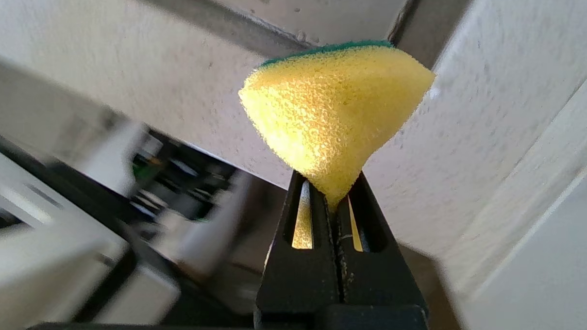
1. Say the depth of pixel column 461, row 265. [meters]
0.276 meters
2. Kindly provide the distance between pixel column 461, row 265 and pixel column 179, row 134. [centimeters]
28.7 centimeters
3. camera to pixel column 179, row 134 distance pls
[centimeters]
30.1 centimeters
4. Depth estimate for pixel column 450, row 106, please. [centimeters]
25.7 centimeters
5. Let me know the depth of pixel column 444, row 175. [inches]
10.9 inches
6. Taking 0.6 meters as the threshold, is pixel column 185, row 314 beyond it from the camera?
no
